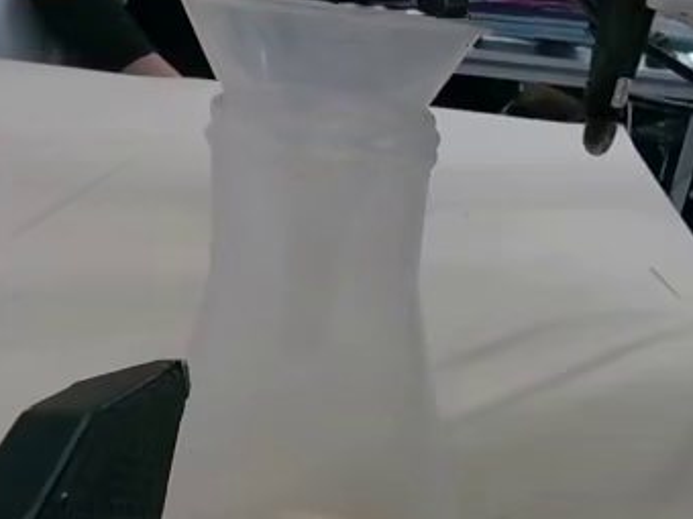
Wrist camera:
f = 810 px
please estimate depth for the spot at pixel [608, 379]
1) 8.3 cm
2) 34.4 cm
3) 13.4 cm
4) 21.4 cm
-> 2) 34.4 cm
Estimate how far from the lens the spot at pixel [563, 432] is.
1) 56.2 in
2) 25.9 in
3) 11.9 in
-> 3) 11.9 in
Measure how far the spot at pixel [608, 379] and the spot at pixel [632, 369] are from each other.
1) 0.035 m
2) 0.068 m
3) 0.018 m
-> 3) 0.018 m
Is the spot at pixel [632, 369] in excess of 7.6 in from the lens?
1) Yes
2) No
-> 1) Yes
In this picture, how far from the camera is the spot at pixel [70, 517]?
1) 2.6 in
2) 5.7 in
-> 1) 2.6 in
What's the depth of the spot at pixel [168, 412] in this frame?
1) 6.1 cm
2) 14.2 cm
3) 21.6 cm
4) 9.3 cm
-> 4) 9.3 cm
